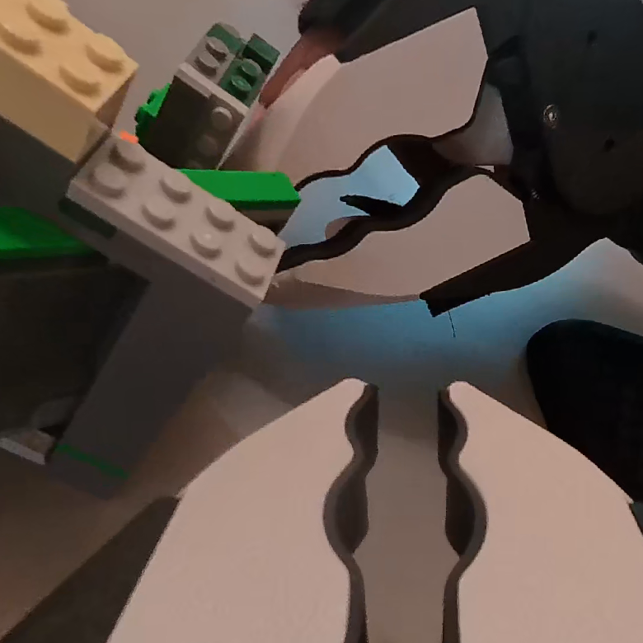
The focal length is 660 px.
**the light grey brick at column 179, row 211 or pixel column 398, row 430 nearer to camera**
light grey brick at column 179, row 211

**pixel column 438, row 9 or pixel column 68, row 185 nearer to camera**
pixel column 68, row 185

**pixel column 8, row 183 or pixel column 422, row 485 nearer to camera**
pixel column 8, row 183

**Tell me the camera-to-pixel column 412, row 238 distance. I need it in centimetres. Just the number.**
20.3

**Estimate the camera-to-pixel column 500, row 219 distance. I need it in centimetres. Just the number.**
20.8

